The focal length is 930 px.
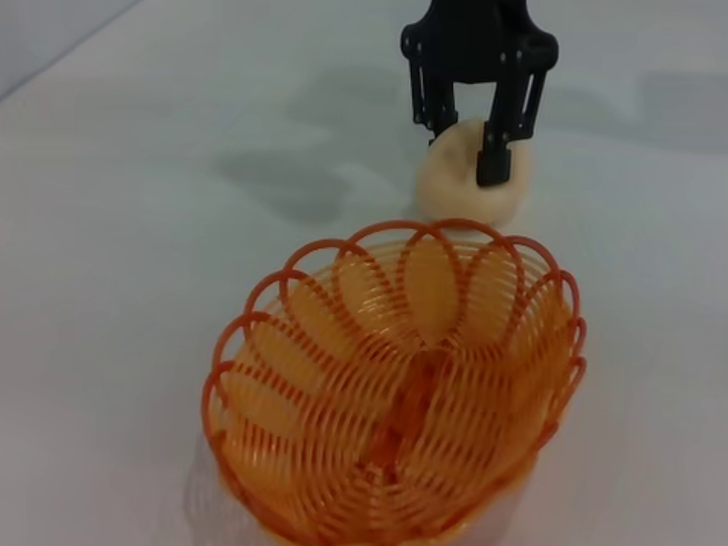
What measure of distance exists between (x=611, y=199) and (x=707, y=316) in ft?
0.359

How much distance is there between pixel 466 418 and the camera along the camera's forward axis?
363mm

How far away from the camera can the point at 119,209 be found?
1.718ft

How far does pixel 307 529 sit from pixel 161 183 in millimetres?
307

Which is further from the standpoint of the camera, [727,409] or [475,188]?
[475,188]

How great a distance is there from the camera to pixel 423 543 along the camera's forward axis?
284mm

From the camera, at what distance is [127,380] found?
1.331ft

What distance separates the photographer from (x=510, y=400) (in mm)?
368

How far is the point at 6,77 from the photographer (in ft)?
2.112

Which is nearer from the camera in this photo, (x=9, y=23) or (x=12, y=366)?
(x=12, y=366)

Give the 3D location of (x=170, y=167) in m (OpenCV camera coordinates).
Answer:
(-0.118, -0.065, 0.563)

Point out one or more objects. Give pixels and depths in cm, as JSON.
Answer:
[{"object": "pastry", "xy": [450, 188], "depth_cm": 47.3}]

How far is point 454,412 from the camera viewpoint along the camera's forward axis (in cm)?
36.5

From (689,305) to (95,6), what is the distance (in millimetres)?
521

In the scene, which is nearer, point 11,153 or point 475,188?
point 475,188

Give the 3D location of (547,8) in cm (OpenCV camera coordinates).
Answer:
(15.4, -22.3, 78.0)

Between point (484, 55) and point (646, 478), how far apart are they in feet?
0.679

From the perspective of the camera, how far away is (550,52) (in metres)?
0.435
